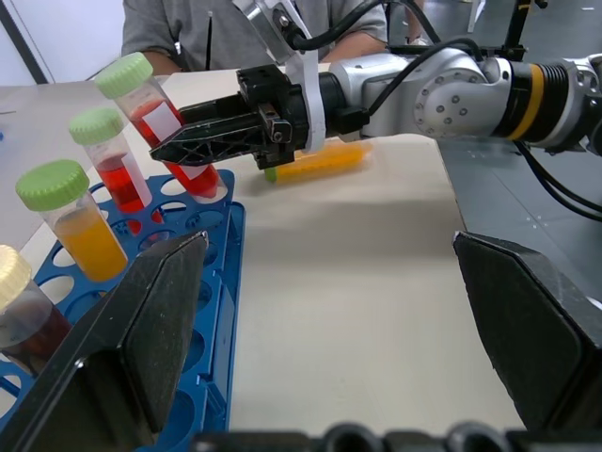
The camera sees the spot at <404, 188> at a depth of 34.5 centimetres.
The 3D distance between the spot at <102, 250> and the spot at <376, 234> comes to 19.9 centimetres.
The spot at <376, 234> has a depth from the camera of 30.3 centimetres.
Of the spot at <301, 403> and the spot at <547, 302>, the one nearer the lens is the spot at <547, 302>.
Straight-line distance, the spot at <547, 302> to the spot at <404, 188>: 28.9 centimetres.
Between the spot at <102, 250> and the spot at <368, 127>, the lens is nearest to the spot at <102, 250>.
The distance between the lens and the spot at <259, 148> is 26.2 centimetres.
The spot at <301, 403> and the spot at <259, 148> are 16.7 centimetres apart.
